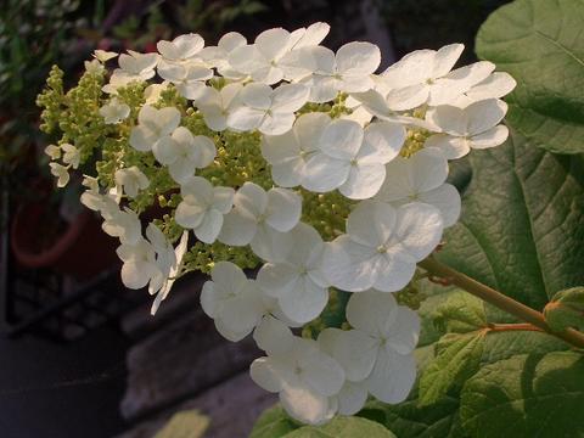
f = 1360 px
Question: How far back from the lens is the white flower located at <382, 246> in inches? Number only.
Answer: 15.9

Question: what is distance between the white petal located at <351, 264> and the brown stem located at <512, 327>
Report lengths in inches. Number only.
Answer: 3.6

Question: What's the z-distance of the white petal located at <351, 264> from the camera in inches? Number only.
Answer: 15.9

